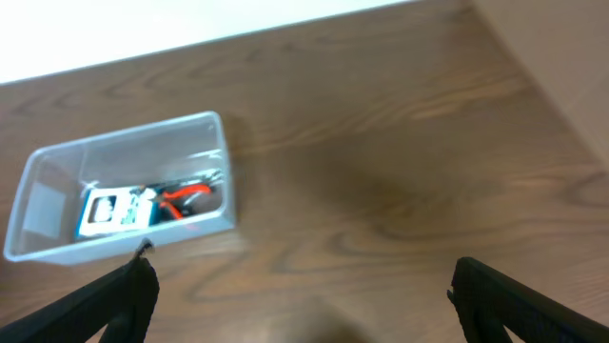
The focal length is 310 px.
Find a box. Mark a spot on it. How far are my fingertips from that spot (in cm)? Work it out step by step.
Where the fingertips would meet: at (301, 283), depth ≈ 9.5 cm
Box: at (167, 151), depth ≈ 56.5 cm
Ahead = object depth − fingertip depth = 56.5 − 9.5 = 47.0 cm
Right of the fingertips ≈ -24.5 cm
Down from the fingertips ≈ -7.0 cm
Straight-line distance = √(ahead² + right² + down²) = √(47.0² + (-24.5)² + (-7.0)²) = 53.5 cm
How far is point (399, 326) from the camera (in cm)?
42.5
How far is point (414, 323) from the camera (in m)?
0.426
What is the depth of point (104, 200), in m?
0.511
